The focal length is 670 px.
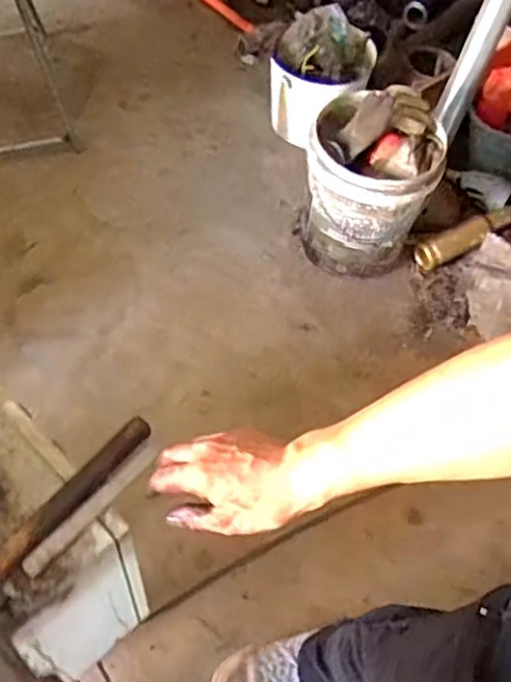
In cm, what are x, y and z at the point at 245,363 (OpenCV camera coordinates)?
(-2.4, 5.0, 152.9)

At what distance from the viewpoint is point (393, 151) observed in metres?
1.43

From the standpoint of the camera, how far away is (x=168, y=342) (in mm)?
1583

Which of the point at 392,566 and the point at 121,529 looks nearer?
the point at 121,529

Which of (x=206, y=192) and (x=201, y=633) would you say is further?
(x=206, y=192)

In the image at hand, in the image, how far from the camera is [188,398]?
147.7 centimetres

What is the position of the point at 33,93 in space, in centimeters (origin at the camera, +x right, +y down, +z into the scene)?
(-68.8, -76.7, 204.6)

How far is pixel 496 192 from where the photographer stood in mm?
1749

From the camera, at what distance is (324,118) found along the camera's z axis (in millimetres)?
1523

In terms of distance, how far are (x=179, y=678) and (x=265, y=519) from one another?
0.81 meters

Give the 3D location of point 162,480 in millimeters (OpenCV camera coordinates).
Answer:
(-78, 117, 563)

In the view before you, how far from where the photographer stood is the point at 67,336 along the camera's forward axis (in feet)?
5.14

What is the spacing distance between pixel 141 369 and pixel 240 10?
1.39m

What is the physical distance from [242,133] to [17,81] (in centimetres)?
72.7

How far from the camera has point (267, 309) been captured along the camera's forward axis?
1.61 metres

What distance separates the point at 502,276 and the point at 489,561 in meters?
0.63

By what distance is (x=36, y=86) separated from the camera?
2.03 m

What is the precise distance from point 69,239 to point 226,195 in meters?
0.43

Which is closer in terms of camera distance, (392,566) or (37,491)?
(37,491)

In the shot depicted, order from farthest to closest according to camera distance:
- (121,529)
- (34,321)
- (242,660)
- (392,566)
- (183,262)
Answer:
(183,262), (34,321), (392,566), (242,660), (121,529)

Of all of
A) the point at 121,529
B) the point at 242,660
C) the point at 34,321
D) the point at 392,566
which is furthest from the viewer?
the point at 34,321

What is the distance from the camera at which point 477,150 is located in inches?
65.26

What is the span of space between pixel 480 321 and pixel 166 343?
73.7 centimetres
